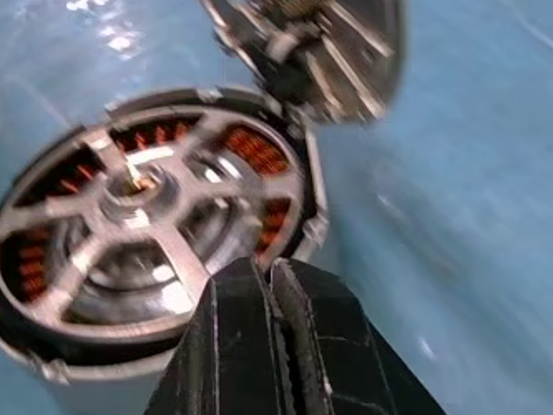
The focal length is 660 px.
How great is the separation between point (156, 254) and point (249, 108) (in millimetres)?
49

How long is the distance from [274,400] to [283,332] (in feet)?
0.042

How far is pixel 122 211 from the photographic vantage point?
6.12 inches

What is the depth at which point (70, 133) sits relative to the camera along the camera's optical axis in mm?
178

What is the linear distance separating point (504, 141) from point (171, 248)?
0.100 meters

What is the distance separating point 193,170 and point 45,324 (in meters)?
0.054

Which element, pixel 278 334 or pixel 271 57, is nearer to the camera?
pixel 278 334

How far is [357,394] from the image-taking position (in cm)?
6.7

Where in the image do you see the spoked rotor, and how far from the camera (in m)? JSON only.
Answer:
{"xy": [128, 211], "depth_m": 0.155}

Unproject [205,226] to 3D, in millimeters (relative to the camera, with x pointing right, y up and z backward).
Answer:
(-17, -5, -155)

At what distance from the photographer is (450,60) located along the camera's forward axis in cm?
21.7

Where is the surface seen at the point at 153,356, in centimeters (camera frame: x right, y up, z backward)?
(-2.5, -3.1, -13.3)

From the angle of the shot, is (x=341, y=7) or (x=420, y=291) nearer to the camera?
(x=341, y=7)

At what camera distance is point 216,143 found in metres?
0.172

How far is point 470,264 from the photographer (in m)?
0.168

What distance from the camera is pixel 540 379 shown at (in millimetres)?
146

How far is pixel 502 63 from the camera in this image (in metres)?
0.211
